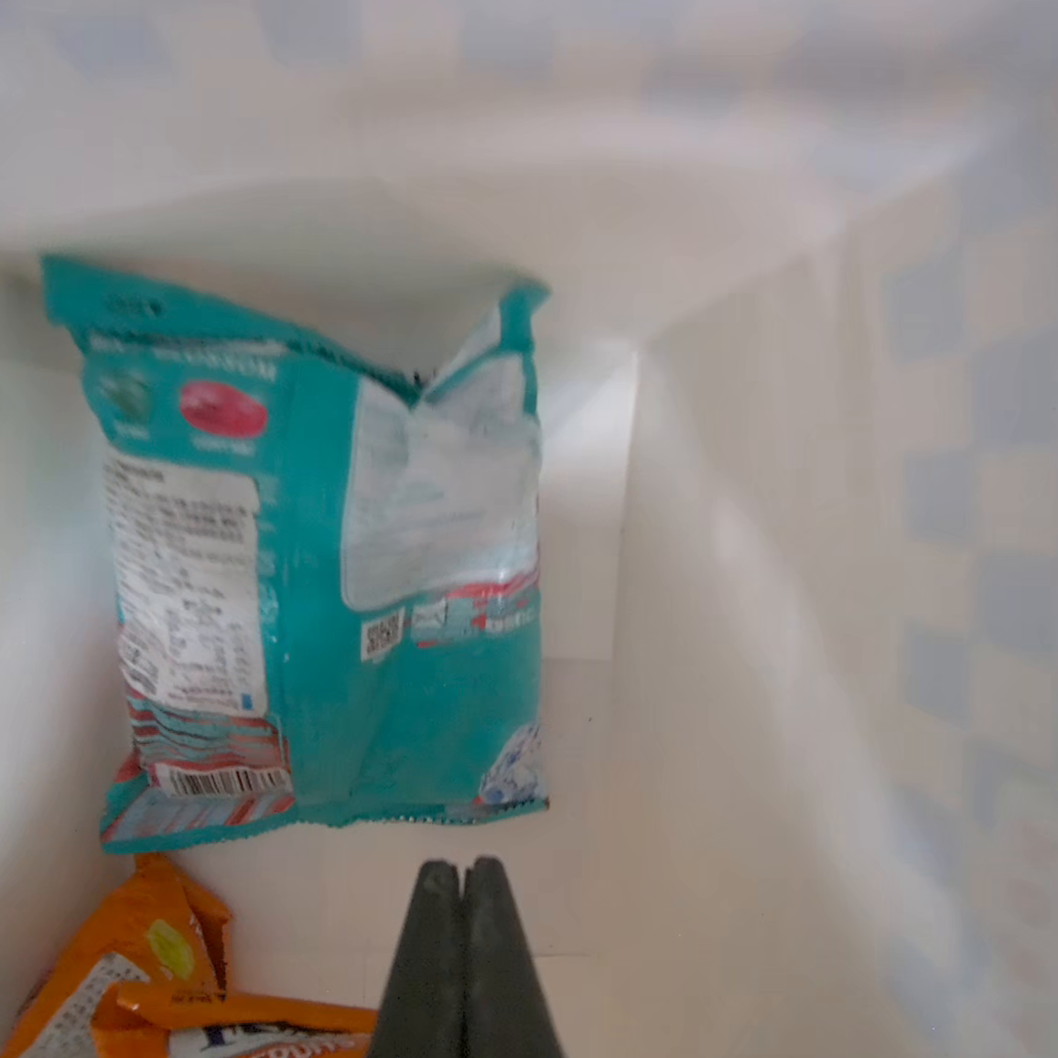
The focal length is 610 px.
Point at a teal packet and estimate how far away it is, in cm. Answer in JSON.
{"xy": [321, 490], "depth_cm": 13.7}
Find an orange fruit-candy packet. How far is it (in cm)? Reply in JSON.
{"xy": [150, 940], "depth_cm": 16.7}
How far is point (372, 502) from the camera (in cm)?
14.1
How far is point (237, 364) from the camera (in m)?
0.133
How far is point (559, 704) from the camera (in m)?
0.194
